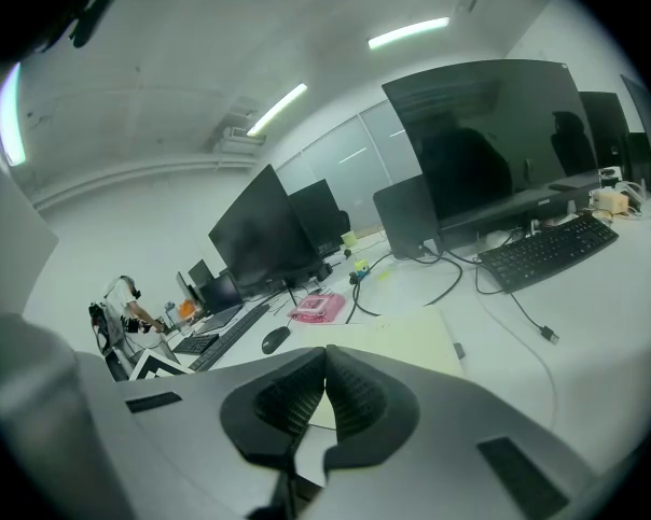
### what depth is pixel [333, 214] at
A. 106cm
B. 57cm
A

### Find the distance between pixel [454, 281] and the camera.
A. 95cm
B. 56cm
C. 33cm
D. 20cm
C

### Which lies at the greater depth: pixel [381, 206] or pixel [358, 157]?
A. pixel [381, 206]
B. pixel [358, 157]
B

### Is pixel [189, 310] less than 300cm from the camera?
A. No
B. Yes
B

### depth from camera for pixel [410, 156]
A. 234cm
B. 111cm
A

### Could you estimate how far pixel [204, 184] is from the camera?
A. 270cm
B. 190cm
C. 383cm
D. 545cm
A

